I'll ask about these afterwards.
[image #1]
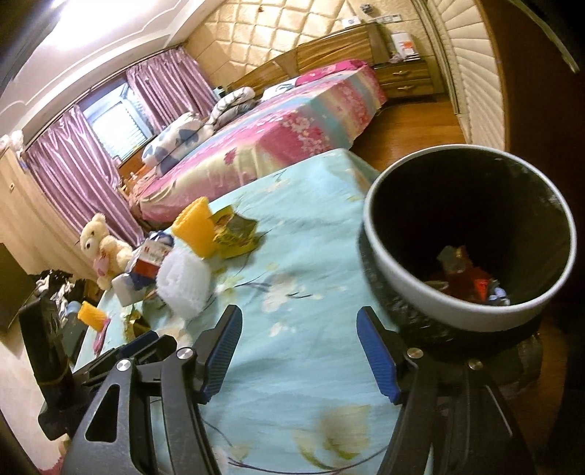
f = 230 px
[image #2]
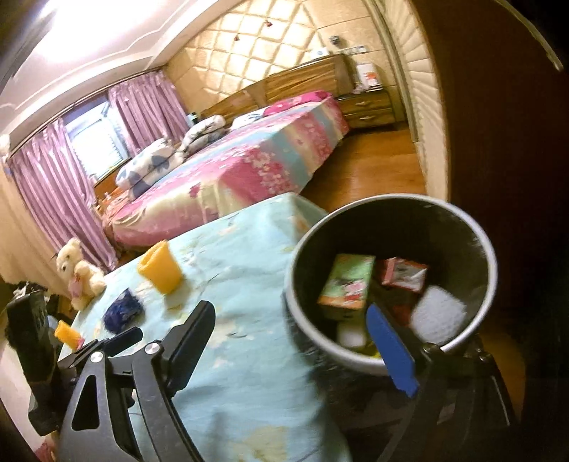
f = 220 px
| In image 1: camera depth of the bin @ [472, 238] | 194mm |
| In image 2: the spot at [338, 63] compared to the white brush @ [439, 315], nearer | the white brush @ [439, 315] |
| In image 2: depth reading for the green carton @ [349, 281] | 214mm |
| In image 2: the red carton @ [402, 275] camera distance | 209mm |
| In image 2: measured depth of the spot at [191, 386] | 174mm |
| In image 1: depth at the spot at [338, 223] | 218mm |
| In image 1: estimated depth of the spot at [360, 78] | 1218mm |
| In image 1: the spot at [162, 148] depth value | 1340mm |
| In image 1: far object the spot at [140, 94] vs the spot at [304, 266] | the spot at [140, 94] |
